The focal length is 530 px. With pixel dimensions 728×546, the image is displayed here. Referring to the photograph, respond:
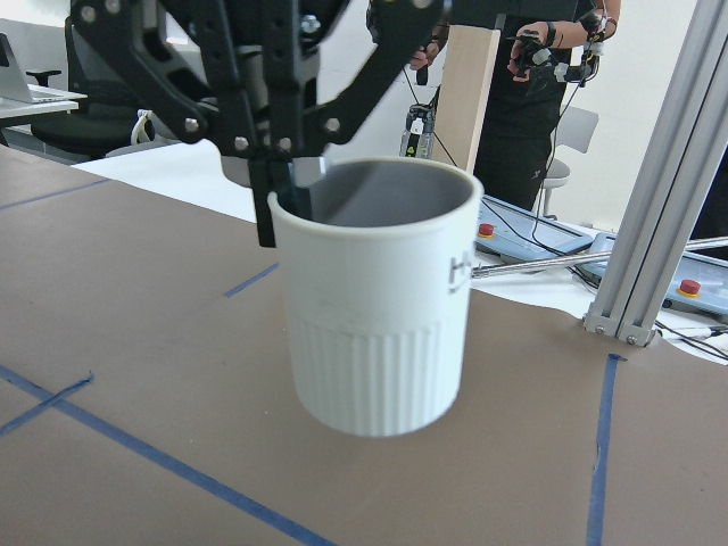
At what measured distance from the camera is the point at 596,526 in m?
0.360

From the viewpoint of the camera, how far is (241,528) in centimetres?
33.1

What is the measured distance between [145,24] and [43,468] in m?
0.316

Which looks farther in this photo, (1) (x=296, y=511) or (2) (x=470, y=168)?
(2) (x=470, y=168)

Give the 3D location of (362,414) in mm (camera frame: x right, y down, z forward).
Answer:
(-1, 54, 199)

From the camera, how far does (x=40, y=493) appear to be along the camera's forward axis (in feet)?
1.110

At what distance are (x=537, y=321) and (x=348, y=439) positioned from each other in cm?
29.6

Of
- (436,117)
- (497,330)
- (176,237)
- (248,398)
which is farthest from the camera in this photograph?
(436,117)

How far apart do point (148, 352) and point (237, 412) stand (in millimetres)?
119

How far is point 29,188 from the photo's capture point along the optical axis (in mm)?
822

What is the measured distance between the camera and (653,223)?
515 millimetres

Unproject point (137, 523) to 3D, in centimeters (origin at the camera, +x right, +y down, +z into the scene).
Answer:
(-14.2, 15.7, 32.6)

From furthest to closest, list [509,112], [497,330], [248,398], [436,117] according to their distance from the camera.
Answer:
[509,112] → [436,117] → [497,330] → [248,398]

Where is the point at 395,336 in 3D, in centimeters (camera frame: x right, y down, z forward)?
(1.0, 2.2, 17.7)

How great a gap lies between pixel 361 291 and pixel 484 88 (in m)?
1.111

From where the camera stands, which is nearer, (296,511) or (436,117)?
(296,511)

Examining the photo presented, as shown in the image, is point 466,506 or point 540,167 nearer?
point 466,506

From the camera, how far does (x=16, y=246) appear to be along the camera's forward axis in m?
0.645

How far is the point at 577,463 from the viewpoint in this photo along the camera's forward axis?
0.411 m

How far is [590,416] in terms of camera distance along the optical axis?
1.522 ft

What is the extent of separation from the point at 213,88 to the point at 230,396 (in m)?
0.313

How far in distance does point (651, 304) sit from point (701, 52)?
9.54 inches

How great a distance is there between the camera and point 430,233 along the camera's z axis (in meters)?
0.170
